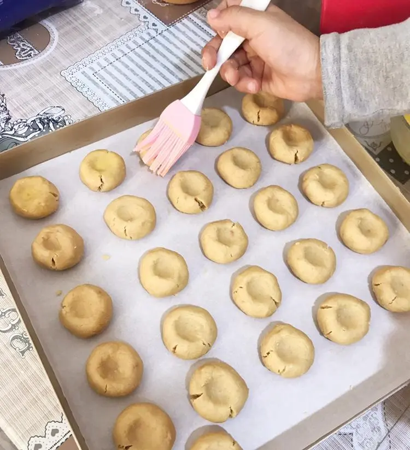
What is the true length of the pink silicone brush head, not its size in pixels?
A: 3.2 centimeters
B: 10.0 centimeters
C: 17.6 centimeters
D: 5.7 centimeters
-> D: 5.7 centimeters
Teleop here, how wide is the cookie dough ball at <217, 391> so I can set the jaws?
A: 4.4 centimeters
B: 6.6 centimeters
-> A: 4.4 centimeters
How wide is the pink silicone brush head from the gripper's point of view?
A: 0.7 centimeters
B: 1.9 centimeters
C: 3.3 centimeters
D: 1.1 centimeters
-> C: 3.3 centimeters
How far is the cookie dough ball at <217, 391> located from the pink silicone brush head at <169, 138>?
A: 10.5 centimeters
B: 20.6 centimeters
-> B: 20.6 centimeters
